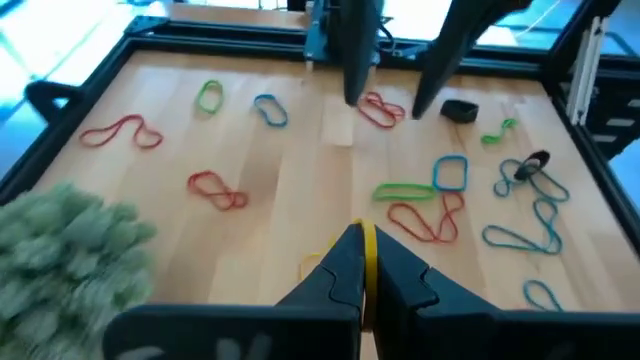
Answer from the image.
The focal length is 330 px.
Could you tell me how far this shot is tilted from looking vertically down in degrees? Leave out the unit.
37
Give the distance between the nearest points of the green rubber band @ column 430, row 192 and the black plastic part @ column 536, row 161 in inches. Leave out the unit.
4.4
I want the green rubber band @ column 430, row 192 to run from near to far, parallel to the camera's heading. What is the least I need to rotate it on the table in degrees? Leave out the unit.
86
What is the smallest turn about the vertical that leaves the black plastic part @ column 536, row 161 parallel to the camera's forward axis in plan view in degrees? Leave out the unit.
49
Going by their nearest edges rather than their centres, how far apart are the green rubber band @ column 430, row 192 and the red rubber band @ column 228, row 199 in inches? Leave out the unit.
5.9
